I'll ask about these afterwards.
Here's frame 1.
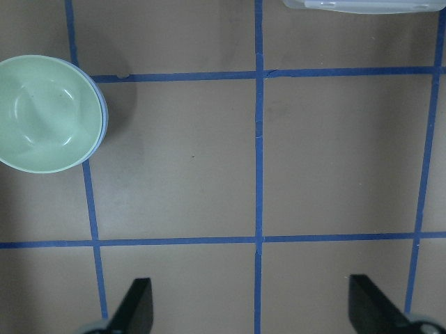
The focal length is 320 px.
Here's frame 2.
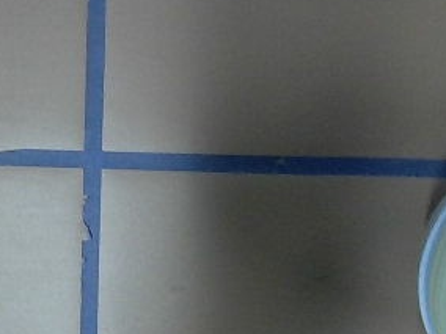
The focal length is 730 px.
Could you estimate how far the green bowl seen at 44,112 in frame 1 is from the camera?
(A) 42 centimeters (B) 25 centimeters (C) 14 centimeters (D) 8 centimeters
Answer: (A) 42 centimeters
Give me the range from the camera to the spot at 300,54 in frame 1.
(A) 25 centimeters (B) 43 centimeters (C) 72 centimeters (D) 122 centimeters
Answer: (B) 43 centimeters
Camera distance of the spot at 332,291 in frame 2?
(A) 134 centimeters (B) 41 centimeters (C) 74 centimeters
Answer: (B) 41 centimeters
